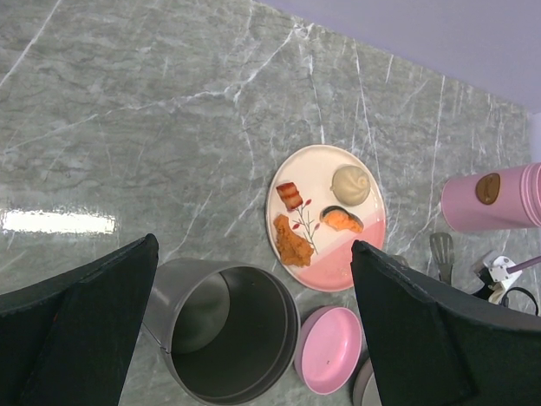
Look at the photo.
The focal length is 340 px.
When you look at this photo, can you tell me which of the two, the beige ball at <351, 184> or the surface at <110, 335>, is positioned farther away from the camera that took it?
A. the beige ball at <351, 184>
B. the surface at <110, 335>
A
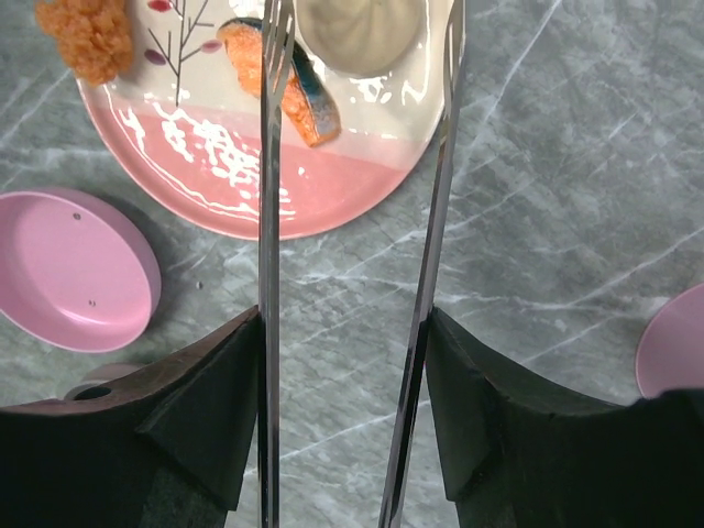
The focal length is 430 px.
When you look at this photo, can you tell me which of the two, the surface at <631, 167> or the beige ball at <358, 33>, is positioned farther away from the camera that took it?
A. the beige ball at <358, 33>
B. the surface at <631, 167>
B
